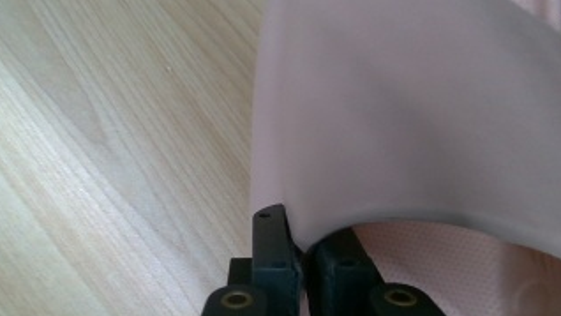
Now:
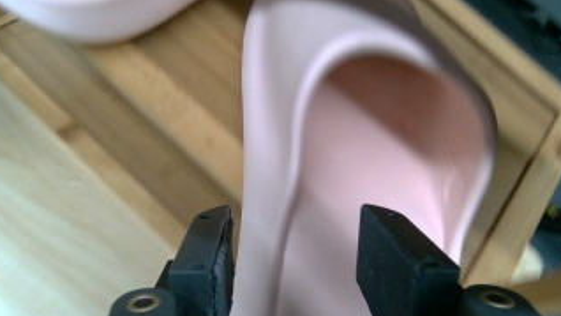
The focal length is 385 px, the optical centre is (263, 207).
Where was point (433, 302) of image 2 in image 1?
on the gripper
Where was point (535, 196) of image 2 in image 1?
out of view
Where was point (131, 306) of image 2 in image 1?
on the gripper
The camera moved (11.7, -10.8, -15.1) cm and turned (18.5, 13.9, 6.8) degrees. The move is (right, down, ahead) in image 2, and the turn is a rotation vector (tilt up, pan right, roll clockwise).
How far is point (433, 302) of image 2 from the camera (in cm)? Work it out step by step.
Match in image 1: it moves with the camera, so can't triangulate
Estimated depth ≈ 7.3 cm
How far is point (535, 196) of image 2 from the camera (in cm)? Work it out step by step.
Match in image 1: out of view, so can't triangulate
Estimated depth ≈ 22.6 cm
